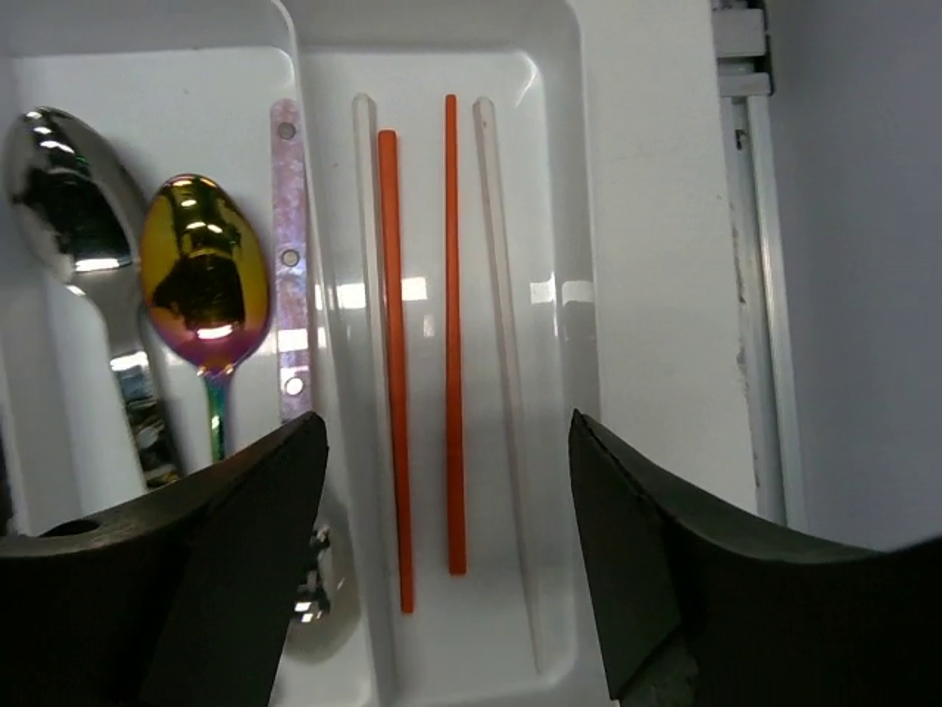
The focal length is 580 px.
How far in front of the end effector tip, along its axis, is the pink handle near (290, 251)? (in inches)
3.2 in

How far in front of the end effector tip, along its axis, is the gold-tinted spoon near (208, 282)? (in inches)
2.3 in

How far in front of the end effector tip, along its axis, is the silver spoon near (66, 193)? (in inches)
2.9 in

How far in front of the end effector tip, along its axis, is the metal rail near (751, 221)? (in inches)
5.7 in

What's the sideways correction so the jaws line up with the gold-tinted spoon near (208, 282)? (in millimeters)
81 mm to the left

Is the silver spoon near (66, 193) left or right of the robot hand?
left

